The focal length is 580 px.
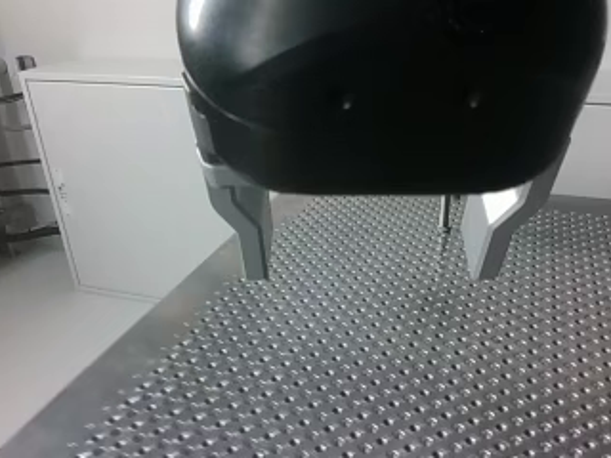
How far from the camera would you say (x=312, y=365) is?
49.4 centimetres

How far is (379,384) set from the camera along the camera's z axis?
471 millimetres

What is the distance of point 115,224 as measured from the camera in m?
1.76

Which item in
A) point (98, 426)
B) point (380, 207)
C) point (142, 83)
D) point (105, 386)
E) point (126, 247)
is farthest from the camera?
point (126, 247)

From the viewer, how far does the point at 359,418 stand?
43.4cm

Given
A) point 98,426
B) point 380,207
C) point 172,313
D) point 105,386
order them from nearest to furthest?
point 98,426 → point 105,386 → point 172,313 → point 380,207

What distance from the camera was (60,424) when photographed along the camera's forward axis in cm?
44.4

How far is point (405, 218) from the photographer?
763 mm

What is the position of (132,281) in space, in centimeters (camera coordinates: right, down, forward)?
(-54.2, 16.6, 184.2)

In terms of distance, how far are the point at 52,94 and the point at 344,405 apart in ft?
4.88

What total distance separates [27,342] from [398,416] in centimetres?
157.6

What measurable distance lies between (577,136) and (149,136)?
3.458ft

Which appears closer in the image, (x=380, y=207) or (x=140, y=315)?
(x=380, y=207)

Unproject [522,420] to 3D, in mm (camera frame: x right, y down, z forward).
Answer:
(162, 143, 425)

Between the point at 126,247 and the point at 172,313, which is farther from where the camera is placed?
the point at 126,247

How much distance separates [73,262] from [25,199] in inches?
15.72

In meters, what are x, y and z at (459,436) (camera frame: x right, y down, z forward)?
(0.111, 0.150, 0.413)

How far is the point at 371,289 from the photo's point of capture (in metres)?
0.60

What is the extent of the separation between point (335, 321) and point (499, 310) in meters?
0.16

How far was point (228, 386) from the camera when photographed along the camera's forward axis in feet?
1.55

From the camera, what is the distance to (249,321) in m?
0.56

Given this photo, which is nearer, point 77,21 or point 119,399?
point 119,399

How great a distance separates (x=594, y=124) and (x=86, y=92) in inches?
49.44
